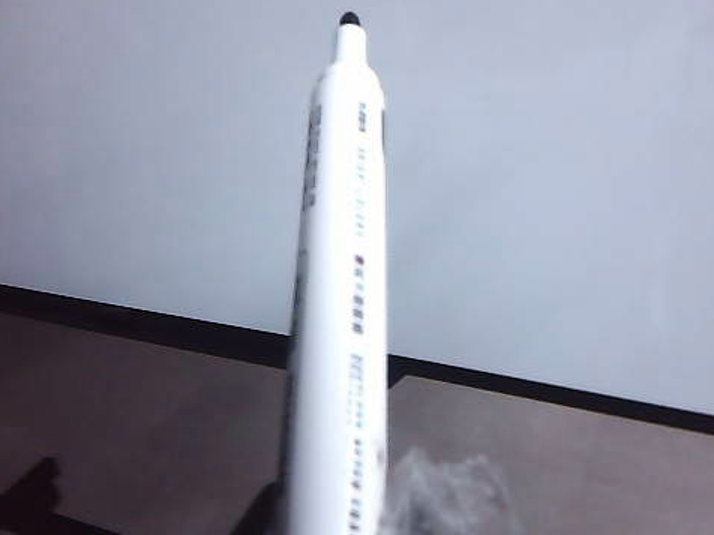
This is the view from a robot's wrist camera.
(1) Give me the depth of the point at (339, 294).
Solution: Roughly 0.107m.
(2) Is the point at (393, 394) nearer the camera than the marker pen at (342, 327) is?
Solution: No
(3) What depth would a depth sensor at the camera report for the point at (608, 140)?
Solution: Roughly 0.400m.
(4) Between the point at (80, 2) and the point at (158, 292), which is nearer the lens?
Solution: Closer: the point at (80, 2)
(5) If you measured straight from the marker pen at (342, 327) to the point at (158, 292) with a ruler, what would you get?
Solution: It comes to 0.568m.
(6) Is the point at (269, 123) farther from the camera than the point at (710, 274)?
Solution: Yes
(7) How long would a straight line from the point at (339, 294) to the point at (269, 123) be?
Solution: Roughly 0.412m.
